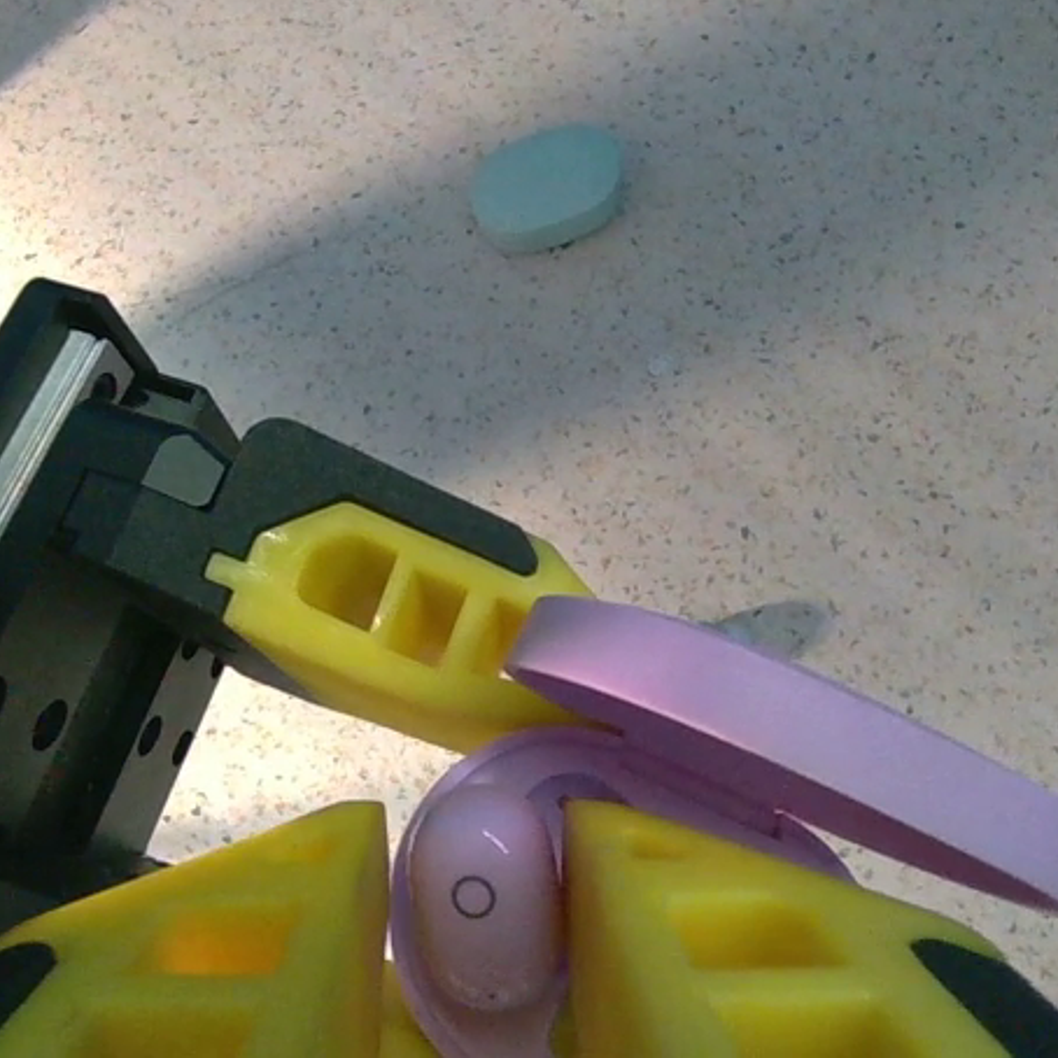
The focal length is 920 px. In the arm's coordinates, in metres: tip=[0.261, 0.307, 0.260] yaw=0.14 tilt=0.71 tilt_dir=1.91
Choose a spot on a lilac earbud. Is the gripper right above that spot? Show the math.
Lilac earbud: pixel (474, 884)
Where the gripper would land: (473, 847)
Gap right in the picture ≈ 0.001 m
Gap up in the picture ≈ -0.002 m
Picture right, in the arm's axes = (cos(yaw), sin(yaw)) = (cos(0.14), sin(0.14)) = (0.990, 0.140)
Picture up, in the arm's axes = (-sin(yaw), cos(yaw)) = (-0.140, 0.990)
Move = gap right × picture right + gap up × picture up = 0.001 × (0.990, 0.140) + (-0.002) × (-0.140, 0.990) = (0.001, -0.002) m
Target = tip + move = (0.261, 0.307) + (0.001, -0.002) = (0.262, 0.305) m
Distance to move = √(0.001² + (-0.002)²) = 0.002 m
Lined up (within 0.02 m)? 0.002 < 0.02, so yes
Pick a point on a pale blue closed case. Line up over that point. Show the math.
Pale blue closed case: pixel (546, 187)
Where the gripper would land: (473, 847)
Gap right in the picture ≈ -0.005 m (measured in the arm's xy plane; from this camera angle, the point appears right of the landing spot)
Gap up in the picture ≈ 0.214 m
Picture right, in the arm's axes = (cos(yaw), sin(yaw)) = (cos(0.14), sin(0.14)) = (0.990, 0.140)
Picture up, in the arm's axes = (-sin(yaw), cos(yaw)) = (-0.140, 0.990)
Move = gap right × picture right + gap up × picture up = -0.005 × (0.990, 0.140) + 0.214 × (-0.140, 0.990) = (-0.035, 0.211) m
Target = tip + move = (0.261, 0.307) + (-0.035, 0.211) = (0.226, 0.518) m
Distance to move = √((-0.035)² + 0.211²) = 0.214 m
Already lined up (within 0.02 m)? 0.214 ≥ 0.02, so no
